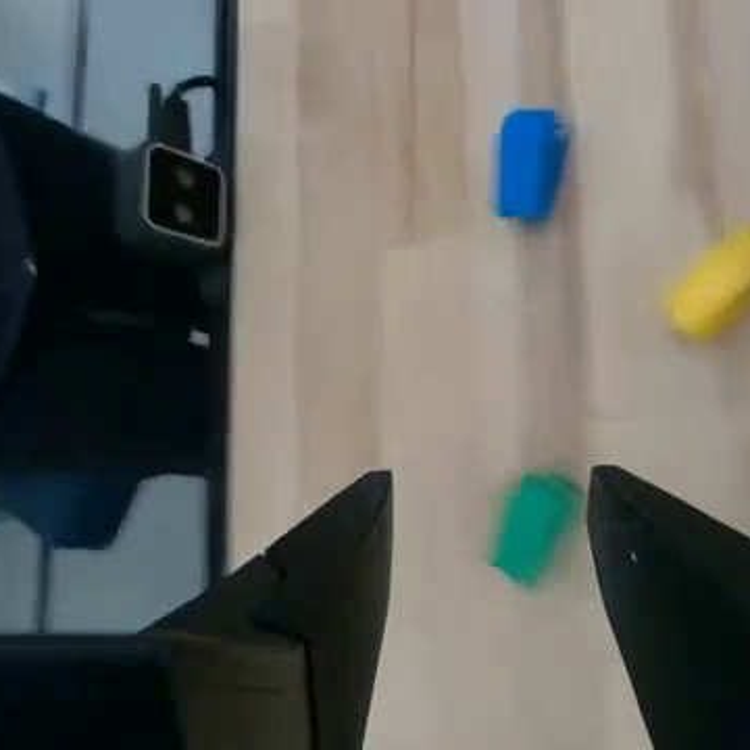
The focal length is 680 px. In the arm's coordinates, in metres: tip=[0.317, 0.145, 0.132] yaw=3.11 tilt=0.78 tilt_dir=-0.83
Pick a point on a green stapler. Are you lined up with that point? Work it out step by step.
Green stapler: at (536, 519)
Where the gripper would land if lowered straight down: (689, 495)
Error right in the image ≈ -0.045 m
Error up in the image ≈ -0.008 m
Image right, in the arm's axes = (cos(yaw), sin(yaw)) = (cos(3.11), sin(3.11)) = (-1.000, 0.032)
Image up, in the arm's axes = (-sin(yaw), cos(yaw)) = (-0.032, -1.000)
Move = error right · image right + error up · image up = -0.045 · (-1.000, 0.032) + (-0.008) · (-0.032, -1.000) = (0.045, 0.007) m
New position = tip + move = (0.317, 0.145) + (0.045, 0.007) = (0.362, 0.152) m
Distance to move = √(0.045² + 0.007²) = 0.046 m
Lined up (within 0.02 m)? 0.046 ≥ 0.02, so no
